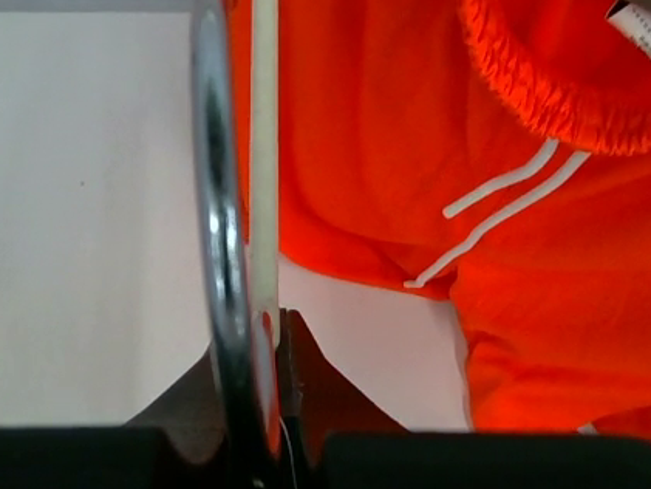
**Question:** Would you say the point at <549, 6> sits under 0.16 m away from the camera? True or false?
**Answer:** False

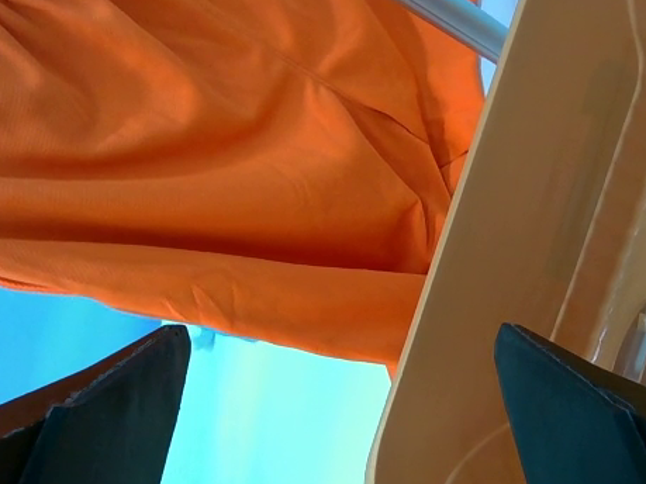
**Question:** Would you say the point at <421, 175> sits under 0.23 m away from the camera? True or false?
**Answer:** False

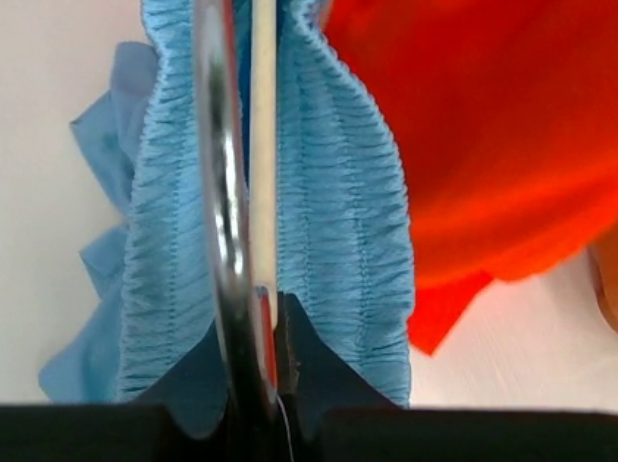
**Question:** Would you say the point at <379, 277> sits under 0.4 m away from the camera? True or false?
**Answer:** True

